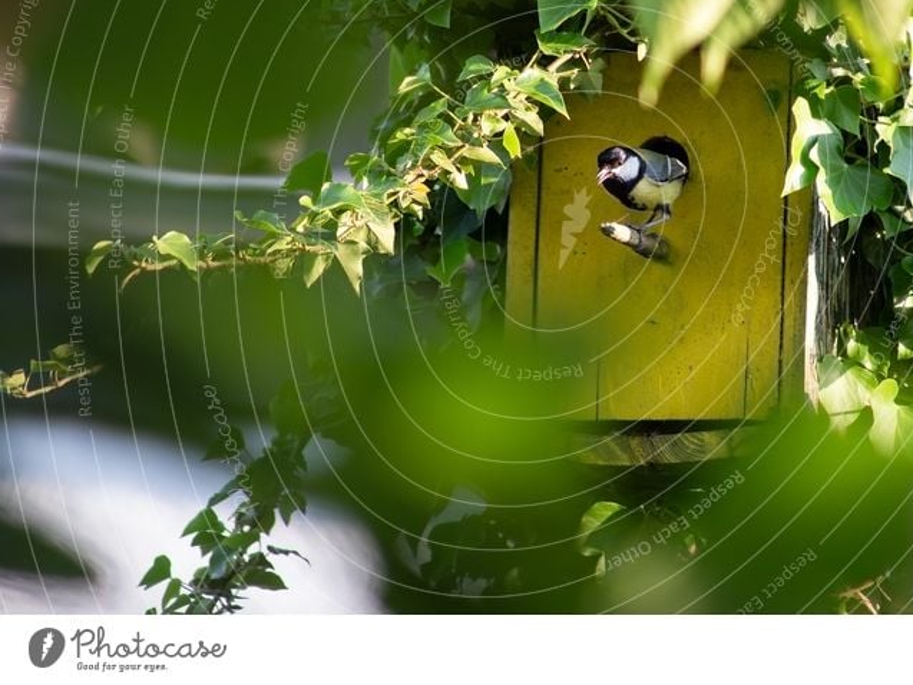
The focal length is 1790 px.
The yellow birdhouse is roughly 0.21 m across.
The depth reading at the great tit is 1.27 m.
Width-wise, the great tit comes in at 0.06 m.
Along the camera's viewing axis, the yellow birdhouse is 1.29 m out.
